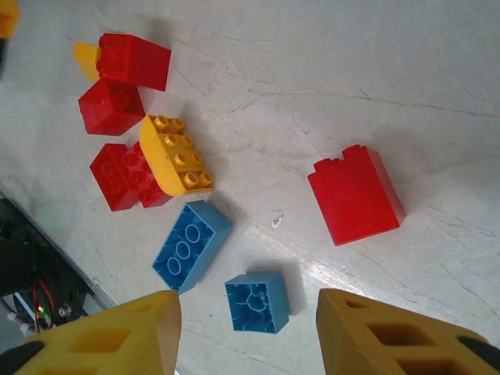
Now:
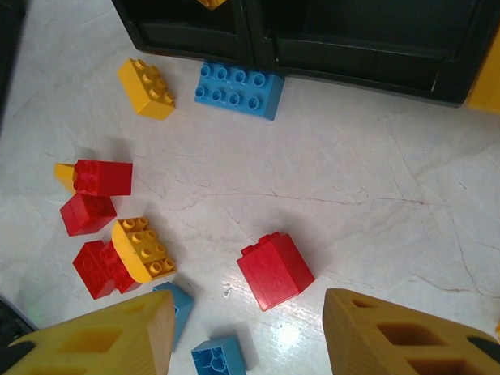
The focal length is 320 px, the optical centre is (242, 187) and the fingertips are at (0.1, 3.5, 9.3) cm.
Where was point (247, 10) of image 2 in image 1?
out of view
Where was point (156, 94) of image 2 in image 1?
out of view
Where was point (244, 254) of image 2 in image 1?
[318, 169]
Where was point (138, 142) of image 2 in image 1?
[181, 23]
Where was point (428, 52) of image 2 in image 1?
out of view
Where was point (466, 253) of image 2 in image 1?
out of view
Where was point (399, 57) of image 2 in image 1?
out of view
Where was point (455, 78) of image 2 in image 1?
out of view
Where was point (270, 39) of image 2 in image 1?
out of view
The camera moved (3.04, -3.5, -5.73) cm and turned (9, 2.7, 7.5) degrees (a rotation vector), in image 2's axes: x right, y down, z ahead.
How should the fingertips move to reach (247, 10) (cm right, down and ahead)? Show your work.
Match in image 1: out of view, so can't triangulate
Estimated depth: about 18.1 cm
Right of the camera = (x - centre x) * depth / focal length = (247 - 242) * 18.1 / 320 = 0.3 cm
Down from the camera = (y - centre y) * depth / focal length = (10 - 187) * 18.1 / 320 = -10.0 cm
Offset = (right, down, depth) - fingertips = (0.3, -10.0, 18.1) - (0.1, 3.5, 9.3) = (0.2, -13.5, 8.8) cm
Between the fingers? no
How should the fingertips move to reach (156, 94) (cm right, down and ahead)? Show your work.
Match in image 1: out of view, so can't triangulate
Estimated depth: about 26.5 cm
Right of the camera = (x - centre x) * depth / focal length = (156 - 242) * 26.5 / 320 = -7.1 cm
Down from the camera = (y - centre y) * depth / focal length = (94 - 187) * 26.5 / 320 = -7.7 cm
Offset = (right, down, depth) - fingertips = (-7.1, -7.7, 26.5) - (0.1, 3.5, 9.3) = (-7.2, -11.2, 17.2) cm
Between the fingers? no
